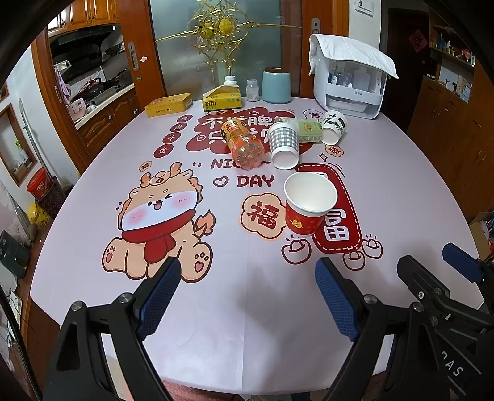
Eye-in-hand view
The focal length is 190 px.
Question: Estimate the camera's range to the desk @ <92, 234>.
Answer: 29.4 cm.

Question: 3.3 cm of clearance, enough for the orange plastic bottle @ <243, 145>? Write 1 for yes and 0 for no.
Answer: 0

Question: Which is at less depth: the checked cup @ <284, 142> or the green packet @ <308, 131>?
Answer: The checked cup.

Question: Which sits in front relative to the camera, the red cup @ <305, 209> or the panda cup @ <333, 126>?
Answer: The red cup.

